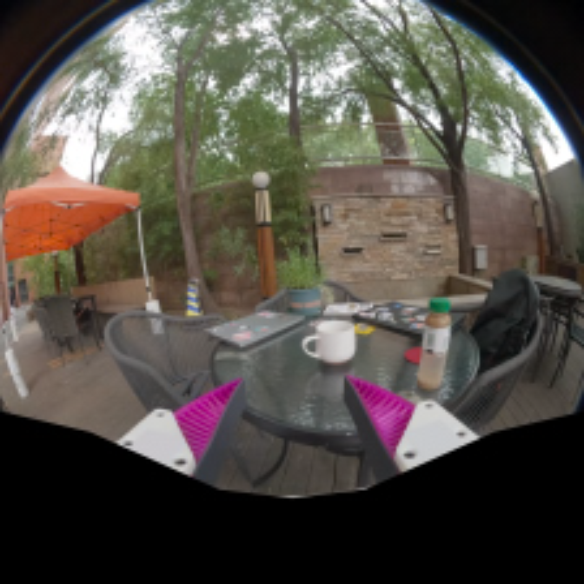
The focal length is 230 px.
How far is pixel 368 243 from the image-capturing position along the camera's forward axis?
11.094 feet

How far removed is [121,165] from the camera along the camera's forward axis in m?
2.877

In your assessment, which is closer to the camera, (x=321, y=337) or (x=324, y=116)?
(x=321, y=337)

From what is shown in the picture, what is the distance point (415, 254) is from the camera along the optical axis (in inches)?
128.44

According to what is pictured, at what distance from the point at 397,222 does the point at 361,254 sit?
2.623ft

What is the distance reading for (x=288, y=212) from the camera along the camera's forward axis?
304.8 cm

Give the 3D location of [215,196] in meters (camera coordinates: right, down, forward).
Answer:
(-1.284, -1.569, 3.437)

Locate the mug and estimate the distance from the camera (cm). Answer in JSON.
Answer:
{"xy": [332, 342], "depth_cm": 49.1}

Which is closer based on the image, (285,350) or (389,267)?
(285,350)

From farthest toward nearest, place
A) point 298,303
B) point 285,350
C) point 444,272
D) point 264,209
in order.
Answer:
point 444,272
point 264,209
point 298,303
point 285,350

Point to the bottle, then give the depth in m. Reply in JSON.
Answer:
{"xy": [436, 348], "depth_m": 0.324}

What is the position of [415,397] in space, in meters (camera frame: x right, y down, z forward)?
(0.221, 0.191, 0.330)

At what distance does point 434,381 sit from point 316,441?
0.237m

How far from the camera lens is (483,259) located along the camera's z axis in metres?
2.946

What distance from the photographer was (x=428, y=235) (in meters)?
3.157

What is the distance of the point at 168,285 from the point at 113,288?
130.5 cm

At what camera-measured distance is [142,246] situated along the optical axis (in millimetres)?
2767

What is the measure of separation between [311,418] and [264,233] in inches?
105.78

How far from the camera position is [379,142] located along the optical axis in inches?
123.17
